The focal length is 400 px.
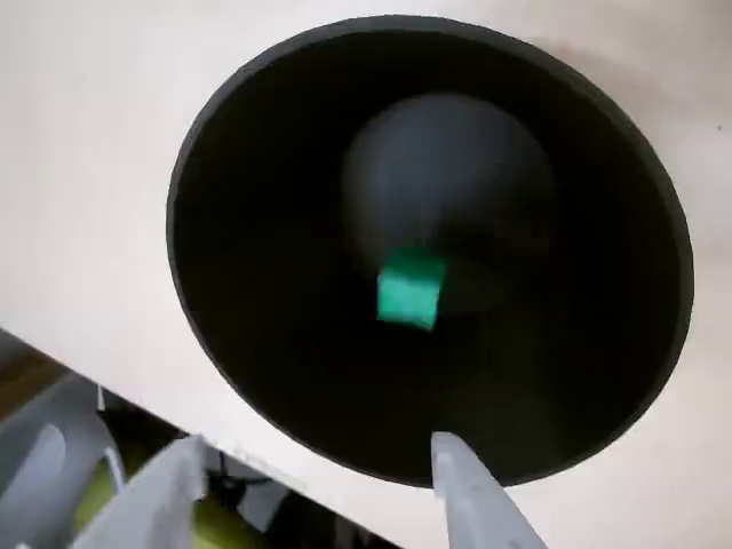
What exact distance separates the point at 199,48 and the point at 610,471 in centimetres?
35.0

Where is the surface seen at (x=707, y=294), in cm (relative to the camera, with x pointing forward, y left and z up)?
(18.6, -17.6, 0.3)

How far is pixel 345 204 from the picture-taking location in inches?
8.20

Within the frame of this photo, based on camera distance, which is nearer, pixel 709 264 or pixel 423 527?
pixel 709 264

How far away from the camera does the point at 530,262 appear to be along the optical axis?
0.196 metres

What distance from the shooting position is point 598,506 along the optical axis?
0.264 metres

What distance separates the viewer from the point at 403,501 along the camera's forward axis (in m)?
0.327

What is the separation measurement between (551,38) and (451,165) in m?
0.060

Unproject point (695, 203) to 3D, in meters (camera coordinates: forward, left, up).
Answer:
(0.171, -0.158, 0.043)

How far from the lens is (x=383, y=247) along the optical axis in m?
0.215

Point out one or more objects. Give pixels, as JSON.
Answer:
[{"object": "small green cube", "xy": [410, 289]}, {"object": "black bin", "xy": [253, 229]}]

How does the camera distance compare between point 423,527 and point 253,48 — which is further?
point 423,527

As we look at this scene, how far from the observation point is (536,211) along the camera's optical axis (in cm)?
18.4

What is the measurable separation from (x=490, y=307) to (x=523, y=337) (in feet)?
0.104

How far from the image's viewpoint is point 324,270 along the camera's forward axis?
0.685ft

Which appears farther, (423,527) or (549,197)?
(423,527)

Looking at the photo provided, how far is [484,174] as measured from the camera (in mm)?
184

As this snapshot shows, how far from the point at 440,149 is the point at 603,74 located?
0.223 ft
